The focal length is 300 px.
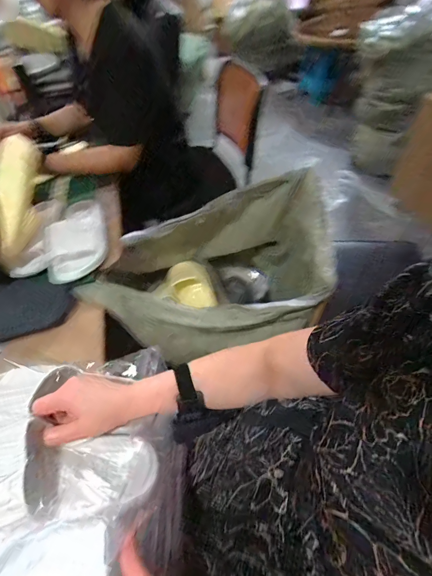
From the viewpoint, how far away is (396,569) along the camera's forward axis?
0.648 ft

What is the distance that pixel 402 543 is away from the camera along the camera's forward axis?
0.652ft

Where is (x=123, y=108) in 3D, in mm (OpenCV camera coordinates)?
(-433, -841, 1409)

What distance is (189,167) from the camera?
4.857 ft

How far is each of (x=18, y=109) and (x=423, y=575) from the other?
1.77 metres

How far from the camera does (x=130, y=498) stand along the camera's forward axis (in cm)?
35.7

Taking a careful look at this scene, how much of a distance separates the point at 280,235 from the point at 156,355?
62.7cm

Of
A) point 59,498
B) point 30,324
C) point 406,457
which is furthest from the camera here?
point 30,324

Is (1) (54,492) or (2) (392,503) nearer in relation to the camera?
(2) (392,503)

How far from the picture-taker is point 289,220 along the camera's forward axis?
900mm

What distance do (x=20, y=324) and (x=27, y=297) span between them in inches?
2.34

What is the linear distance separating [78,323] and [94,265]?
124 millimetres

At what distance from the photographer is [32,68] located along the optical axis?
5.209 ft

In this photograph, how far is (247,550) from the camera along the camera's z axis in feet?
1.29

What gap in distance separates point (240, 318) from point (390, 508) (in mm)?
413

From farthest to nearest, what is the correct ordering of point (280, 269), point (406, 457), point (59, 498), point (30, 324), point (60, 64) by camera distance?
point (60, 64)
point (280, 269)
point (30, 324)
point (59, 498)
point (406, 457)

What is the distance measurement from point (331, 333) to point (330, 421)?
0.304 ft

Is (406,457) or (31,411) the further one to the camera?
(31,411)

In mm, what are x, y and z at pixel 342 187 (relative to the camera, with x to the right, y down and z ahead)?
(984, -783, 2338)

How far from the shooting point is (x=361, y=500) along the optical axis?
0.737 feet

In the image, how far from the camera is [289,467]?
404mm

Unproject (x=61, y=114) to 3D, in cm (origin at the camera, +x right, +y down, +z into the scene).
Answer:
(-56.0, -62.8, 109.0)

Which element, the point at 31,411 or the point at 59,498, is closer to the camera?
the point at 59,498
